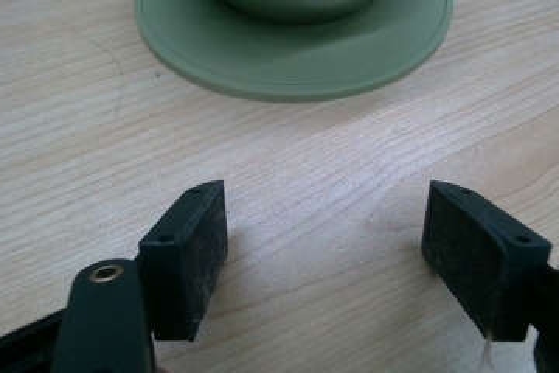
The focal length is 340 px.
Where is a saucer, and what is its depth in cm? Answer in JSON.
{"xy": [292, 50], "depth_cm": 14.7}
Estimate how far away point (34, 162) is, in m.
0.124
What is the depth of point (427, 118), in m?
0.134
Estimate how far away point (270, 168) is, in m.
0.122
